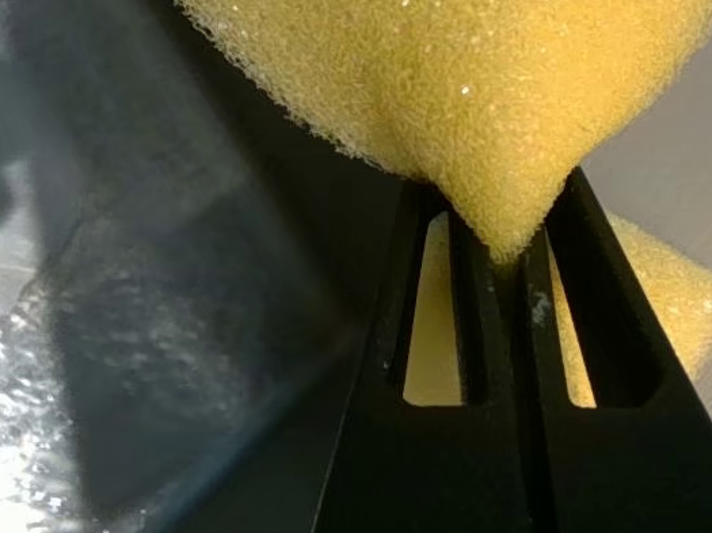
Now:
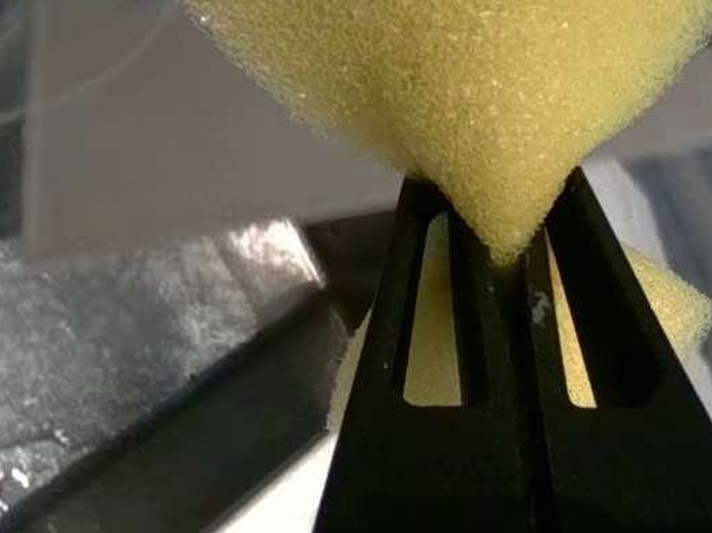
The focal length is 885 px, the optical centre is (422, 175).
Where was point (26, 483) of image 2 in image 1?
out of view
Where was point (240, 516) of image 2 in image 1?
out of view
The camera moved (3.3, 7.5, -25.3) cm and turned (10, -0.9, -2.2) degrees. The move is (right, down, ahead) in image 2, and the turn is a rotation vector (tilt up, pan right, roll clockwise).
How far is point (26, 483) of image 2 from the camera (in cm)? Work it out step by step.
Match in image 1: out of view, so can't triangulate
Depth ~ 56.5 cm
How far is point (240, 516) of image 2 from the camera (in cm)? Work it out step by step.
Match in image 1: out of view, so can't triangulate
Depth ~ 43.2 cm
